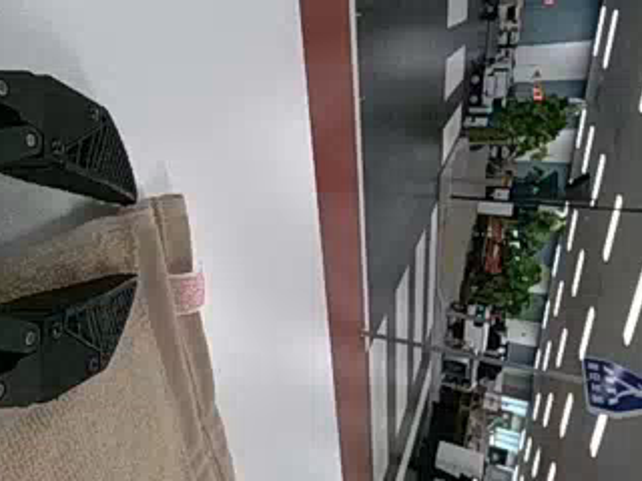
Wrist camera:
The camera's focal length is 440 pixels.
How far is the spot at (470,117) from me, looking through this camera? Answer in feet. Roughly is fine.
approx. 28 feet

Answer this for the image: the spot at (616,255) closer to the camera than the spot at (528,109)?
yes

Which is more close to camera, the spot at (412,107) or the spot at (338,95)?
the spot at (338,95)

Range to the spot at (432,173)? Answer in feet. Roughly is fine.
approx. 19 feet

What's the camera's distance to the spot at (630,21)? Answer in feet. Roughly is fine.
approx. 28 feet

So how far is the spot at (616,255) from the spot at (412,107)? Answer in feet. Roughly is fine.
approx. 16 feet

